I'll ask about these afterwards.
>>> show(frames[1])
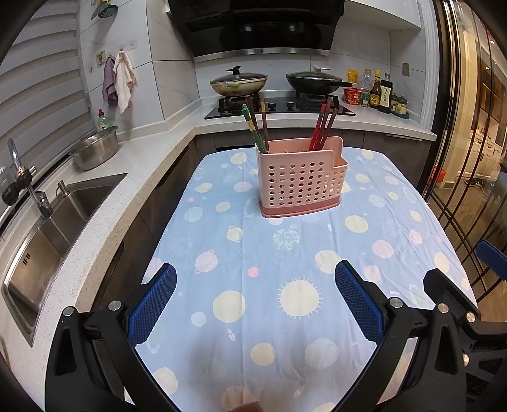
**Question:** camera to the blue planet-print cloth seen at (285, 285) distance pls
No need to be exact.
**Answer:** Approximately 290 mm.

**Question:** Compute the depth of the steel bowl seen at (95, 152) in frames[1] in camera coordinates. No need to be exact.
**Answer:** Estimated at 593 mm.

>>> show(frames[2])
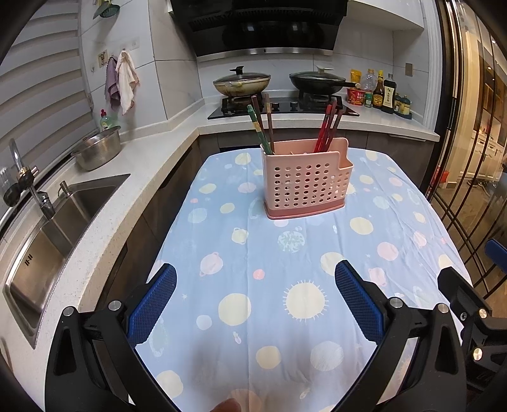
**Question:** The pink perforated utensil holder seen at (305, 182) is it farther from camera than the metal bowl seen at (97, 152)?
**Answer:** no

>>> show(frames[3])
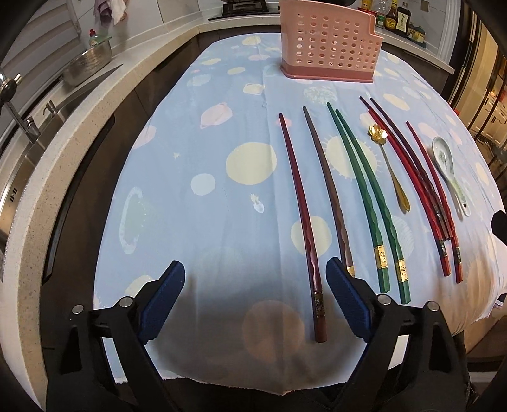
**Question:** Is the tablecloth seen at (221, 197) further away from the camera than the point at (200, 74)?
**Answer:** no

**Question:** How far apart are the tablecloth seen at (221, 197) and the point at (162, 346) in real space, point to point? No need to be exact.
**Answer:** roughly 141 mm

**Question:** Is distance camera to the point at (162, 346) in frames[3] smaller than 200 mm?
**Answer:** yes

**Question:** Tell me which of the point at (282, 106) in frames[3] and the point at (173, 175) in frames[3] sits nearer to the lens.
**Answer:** The point at (173, 175) in frames[3] is nearer.

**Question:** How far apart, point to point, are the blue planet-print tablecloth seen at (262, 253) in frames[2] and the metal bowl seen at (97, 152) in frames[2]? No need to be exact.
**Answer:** Close to 774 mm.

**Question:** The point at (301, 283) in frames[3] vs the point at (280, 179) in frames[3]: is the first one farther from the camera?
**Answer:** no

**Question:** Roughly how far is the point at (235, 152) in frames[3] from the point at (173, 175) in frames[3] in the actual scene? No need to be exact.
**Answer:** roughly 69 mm

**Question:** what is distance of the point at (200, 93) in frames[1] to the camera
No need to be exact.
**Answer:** About 1200 mm.

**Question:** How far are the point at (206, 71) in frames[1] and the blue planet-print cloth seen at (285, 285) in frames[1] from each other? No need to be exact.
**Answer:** They're about 1377 mm apart.

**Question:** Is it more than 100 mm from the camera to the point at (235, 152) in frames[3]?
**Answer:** yes

